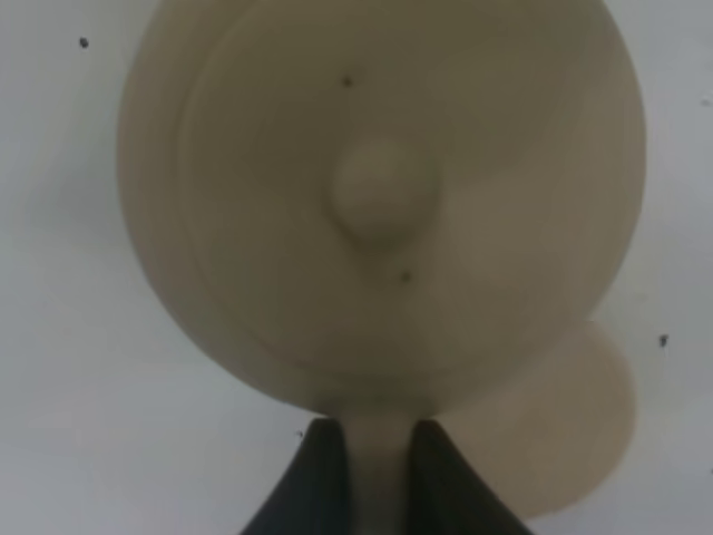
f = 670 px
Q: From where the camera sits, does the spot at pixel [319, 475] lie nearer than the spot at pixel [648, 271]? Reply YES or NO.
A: YES.
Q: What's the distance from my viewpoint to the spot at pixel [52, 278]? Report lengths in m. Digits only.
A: 0.254
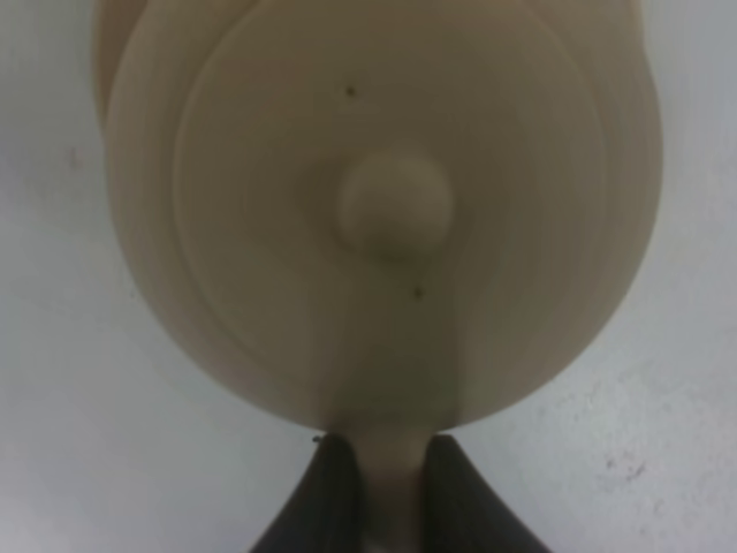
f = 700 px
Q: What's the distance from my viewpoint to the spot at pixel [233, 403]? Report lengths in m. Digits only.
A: 0.189
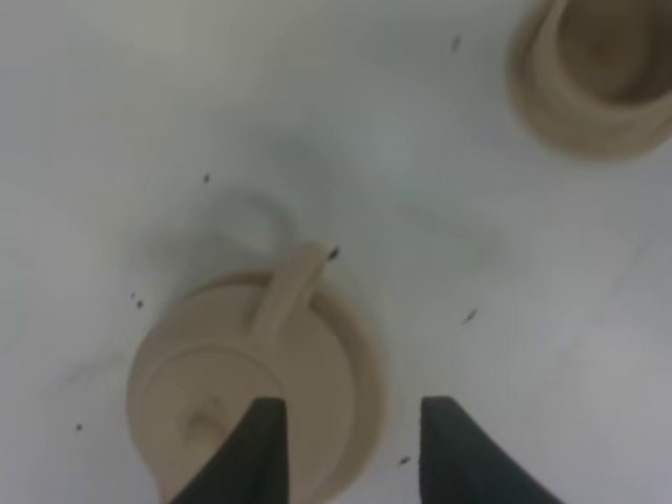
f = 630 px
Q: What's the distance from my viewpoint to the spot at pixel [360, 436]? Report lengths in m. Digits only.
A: 0.281
